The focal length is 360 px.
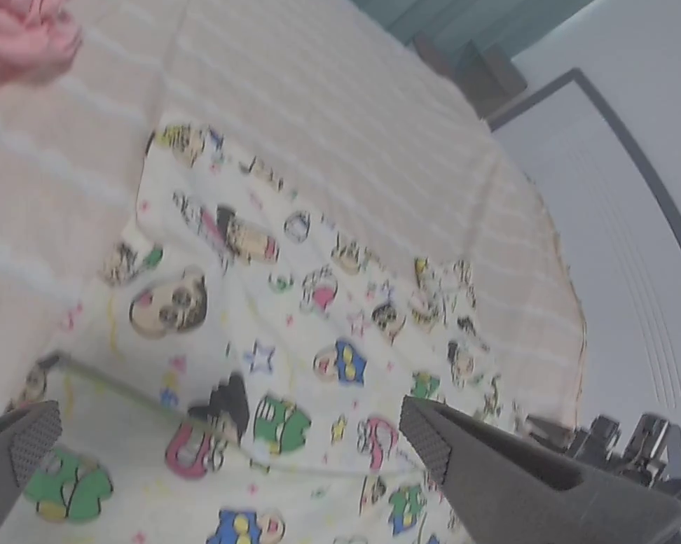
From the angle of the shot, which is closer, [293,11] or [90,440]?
[90,440]

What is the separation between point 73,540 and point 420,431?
183mm

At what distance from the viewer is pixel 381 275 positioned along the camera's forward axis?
42.0cm

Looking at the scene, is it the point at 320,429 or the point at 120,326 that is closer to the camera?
the point at 120,326

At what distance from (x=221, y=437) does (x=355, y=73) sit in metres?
0.668

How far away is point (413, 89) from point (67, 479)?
1.002 meters

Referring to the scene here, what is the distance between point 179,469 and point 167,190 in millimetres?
181

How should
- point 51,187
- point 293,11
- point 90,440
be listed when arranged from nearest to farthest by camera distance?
point 90,440
point 51,187
point 293,11

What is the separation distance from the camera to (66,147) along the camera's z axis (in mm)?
193

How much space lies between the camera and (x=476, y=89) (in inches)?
56.08

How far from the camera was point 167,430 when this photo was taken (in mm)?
187

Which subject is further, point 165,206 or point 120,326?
point 165,206

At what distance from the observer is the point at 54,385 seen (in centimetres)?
14.6

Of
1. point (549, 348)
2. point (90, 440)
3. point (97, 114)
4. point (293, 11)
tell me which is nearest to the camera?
point (90, 440)

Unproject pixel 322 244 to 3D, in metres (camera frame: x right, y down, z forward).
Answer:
(-0.017, -0.027, 0.359)

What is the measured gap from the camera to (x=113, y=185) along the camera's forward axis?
0.699ft

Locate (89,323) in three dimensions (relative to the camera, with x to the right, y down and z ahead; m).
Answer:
(-0.141, 0.034, 0.174)

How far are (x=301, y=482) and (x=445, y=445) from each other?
20.7 cm

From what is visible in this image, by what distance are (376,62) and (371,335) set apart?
69.7cm

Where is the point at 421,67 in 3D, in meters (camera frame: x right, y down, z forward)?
(0.290, -0.637, 1.082)

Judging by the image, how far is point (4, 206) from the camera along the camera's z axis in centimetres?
15.1

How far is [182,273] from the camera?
208 mm

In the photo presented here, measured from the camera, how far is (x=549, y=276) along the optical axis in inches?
29.58
